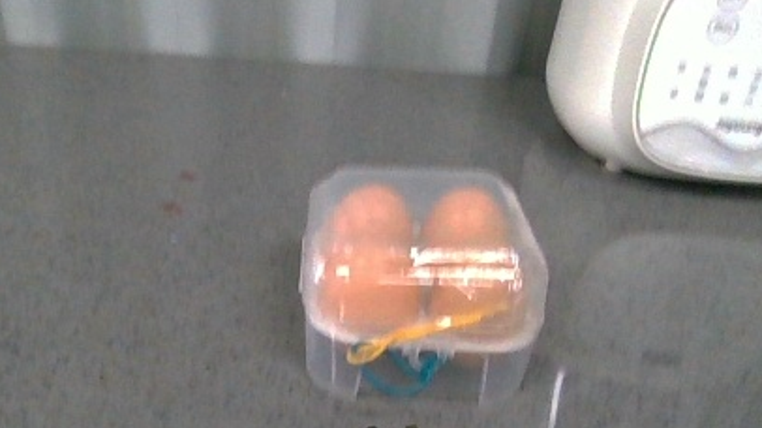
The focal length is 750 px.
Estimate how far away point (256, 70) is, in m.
0.721
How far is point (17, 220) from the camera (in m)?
0.439
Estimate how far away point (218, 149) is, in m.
0.544
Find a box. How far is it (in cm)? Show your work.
Position in the image: (423, 267)
Opposite edges: (300, 279), (544, 289)
Apparent span = sqrt((544 - 300)^2 + (289 - 279)^2) = 244 px
Real span ≈ 10.0 cm
Depth = focal length * real span / apparent span = 750 * 10.0 / 244 = 30.7 cm
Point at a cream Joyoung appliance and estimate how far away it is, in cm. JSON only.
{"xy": [732, 42], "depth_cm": 45.2}
